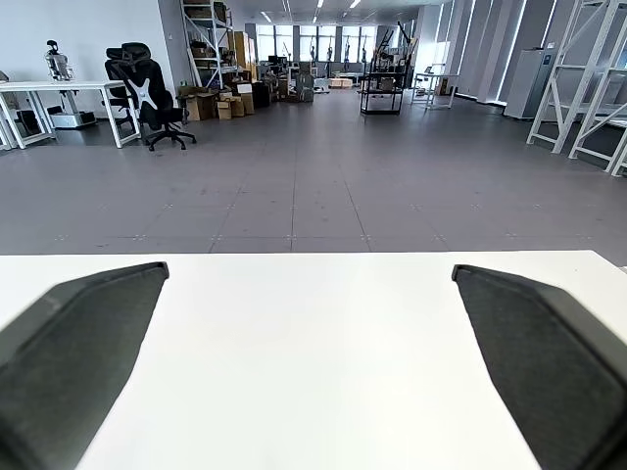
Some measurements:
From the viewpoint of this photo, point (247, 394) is 25.9 centimeters away.
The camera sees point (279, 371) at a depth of 27.8 centimeters.
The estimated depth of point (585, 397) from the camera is 5.1 centimeters.
